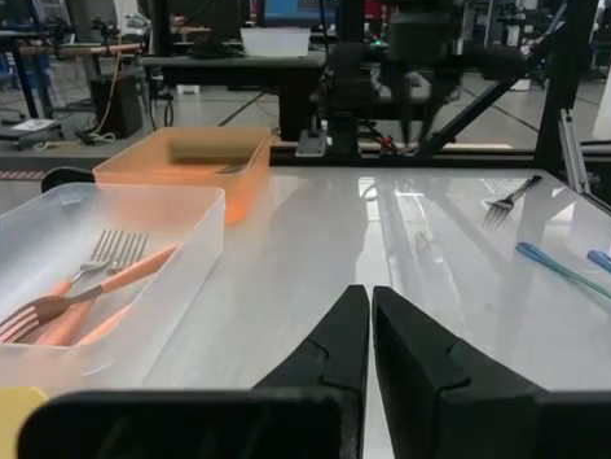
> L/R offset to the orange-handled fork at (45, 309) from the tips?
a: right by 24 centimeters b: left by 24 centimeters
b
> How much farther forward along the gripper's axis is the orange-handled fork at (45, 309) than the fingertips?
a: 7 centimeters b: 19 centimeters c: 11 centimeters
b
